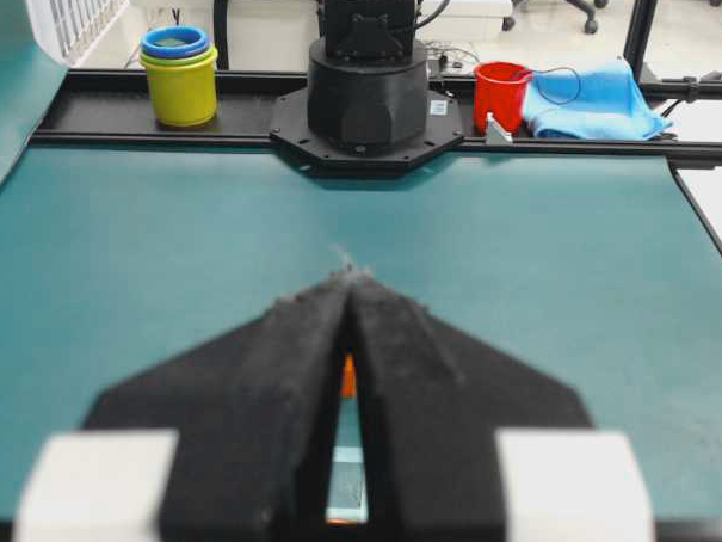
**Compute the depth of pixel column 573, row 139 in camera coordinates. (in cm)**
About 91.5 cm

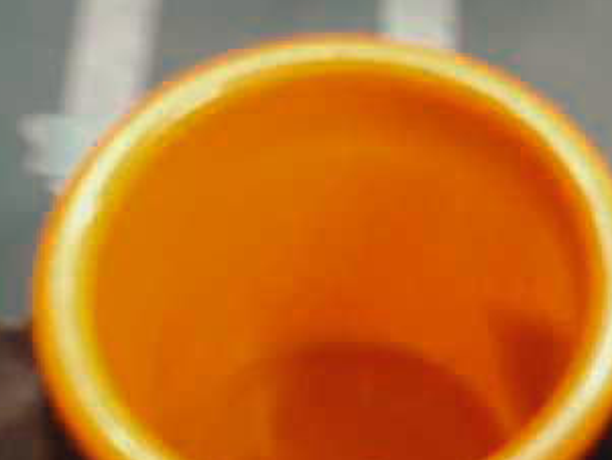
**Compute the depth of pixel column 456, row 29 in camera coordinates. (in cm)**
About 21.6 cm

